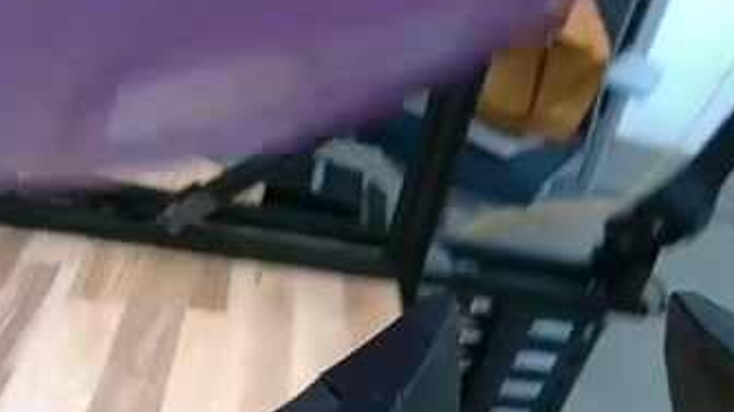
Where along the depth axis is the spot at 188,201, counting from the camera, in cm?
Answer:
Depth: 64.4 cm.
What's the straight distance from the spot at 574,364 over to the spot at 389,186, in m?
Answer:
Somewhere around 0.281 m.
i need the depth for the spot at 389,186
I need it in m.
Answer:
Looks like 0.802 m.
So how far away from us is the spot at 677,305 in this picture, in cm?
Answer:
Depth: 9.2 cm.
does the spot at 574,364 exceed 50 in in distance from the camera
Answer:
no
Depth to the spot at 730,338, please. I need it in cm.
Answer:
The camera is 7.9 cm from the spot at 730,338.
